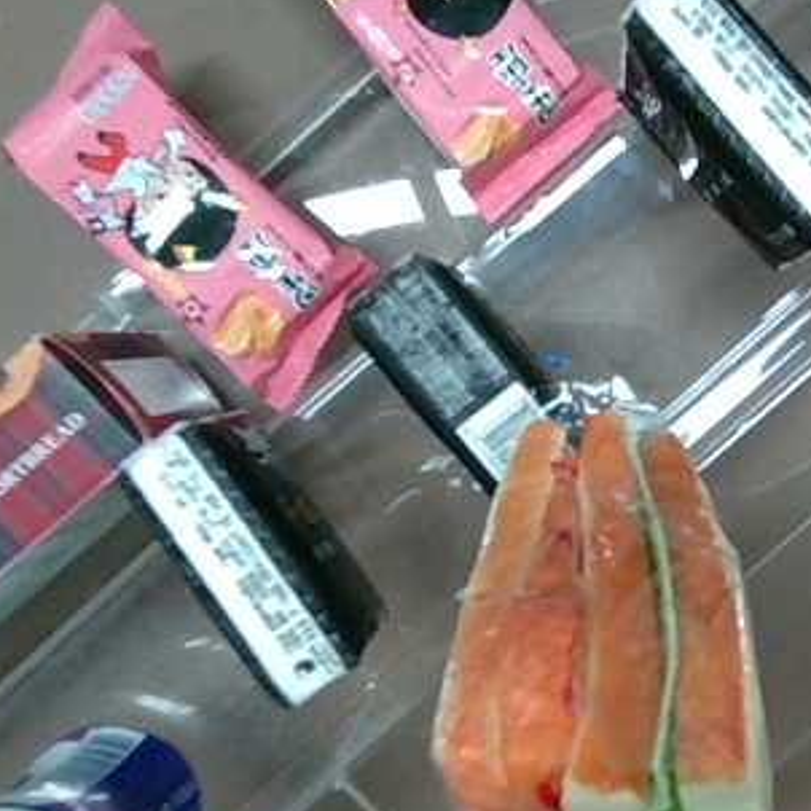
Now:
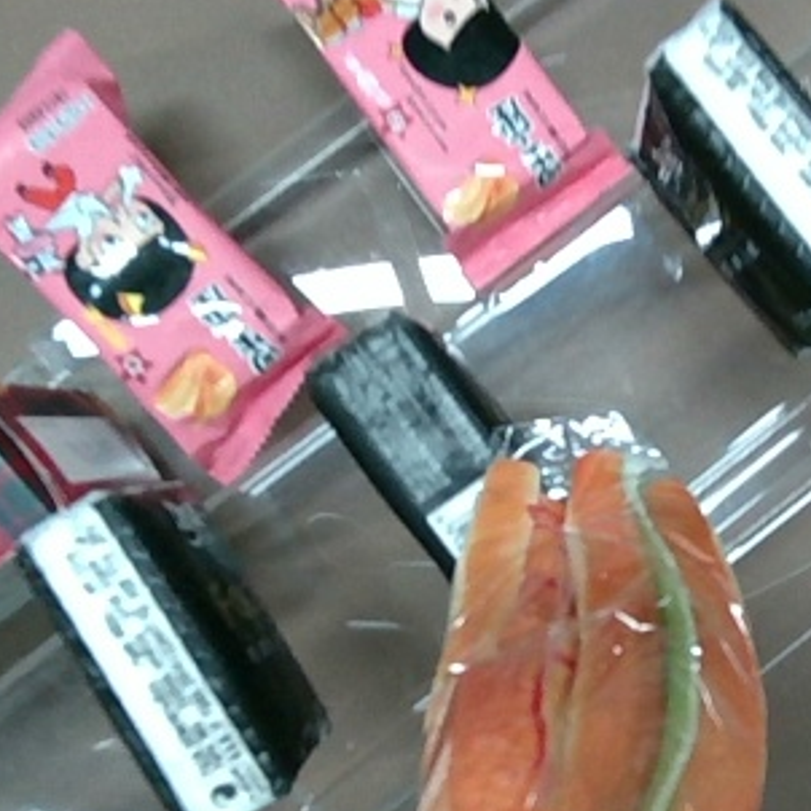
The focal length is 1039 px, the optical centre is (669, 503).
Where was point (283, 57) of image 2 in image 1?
[298, 11]
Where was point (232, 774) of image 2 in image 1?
[310, 652]
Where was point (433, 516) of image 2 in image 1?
[461, 428]
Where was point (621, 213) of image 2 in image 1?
[616, 144]
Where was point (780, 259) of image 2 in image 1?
[750, 186]
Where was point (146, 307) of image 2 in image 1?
[198, 256]
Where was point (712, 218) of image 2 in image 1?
[690, 153]
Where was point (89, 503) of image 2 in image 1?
[174, 432]
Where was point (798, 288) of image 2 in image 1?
[768, 212]
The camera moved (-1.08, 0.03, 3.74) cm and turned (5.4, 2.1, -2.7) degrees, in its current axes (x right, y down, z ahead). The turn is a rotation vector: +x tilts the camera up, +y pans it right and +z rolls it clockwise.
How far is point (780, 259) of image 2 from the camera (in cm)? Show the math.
In image 1: (750, 186)
Lens distortion: small
With the camera's turn undone = (750, 186) rotated by (-5.4, -2.1, 2.7) degrees = (722, 294)
Disparity in x = 722 − 780 = -58 px
Pixels from centre = 722 − 669 = 53 px
Depth = (focal length × move right − pixels from centre × move ahead) ÷ disparity = (1039 × (-1.08) − 53 × 3.74) ÷ (-58) = (-1122.12 − 198.22) ÷ (-58) = -1320.34 ÷ (-58) = 22.8 cm
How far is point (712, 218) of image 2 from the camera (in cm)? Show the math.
In image 1: (690, 153)
Lens distortion: small
With the camera's turn undone = (690, 153) rotated by (-5.4, -2.1, 2.7) degrees = (666, 259)
Disparity in x = 666 − 712 = -46 px
Pixels from centre = 666 − 669 = -3 px
Depth = (focal length × move right − pixels from centre × move ahead) ÷ disparity = (1039 × (-1.08) − (-3) × 3.74) ÷ (-46) = (-1122.12 − (-11.22)) ÷ (-46) = -1110.9 ÷ (-46) = 24.2 cm
